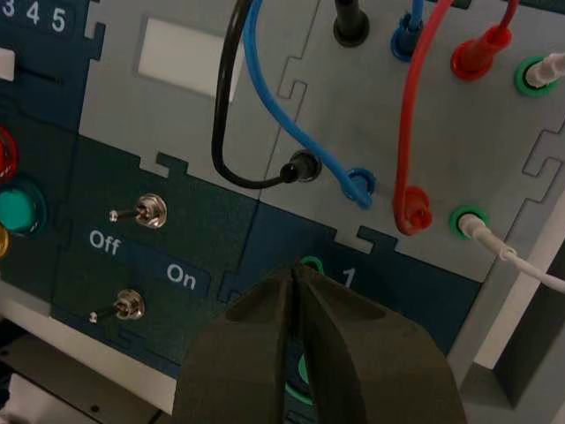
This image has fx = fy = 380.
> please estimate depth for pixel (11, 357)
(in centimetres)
45.7 cm.
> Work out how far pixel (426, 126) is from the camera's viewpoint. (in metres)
0.144 m.
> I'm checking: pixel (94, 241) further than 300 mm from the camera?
No.
